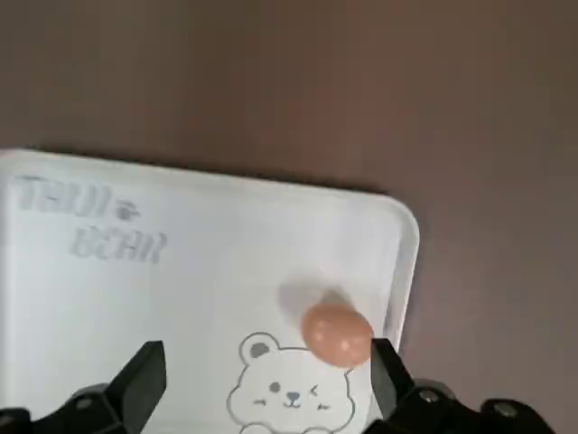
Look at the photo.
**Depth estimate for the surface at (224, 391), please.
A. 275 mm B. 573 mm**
A

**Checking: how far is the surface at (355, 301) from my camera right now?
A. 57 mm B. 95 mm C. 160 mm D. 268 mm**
D

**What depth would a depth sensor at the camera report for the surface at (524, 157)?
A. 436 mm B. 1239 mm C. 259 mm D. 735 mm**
C

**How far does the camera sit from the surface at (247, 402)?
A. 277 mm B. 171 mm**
A

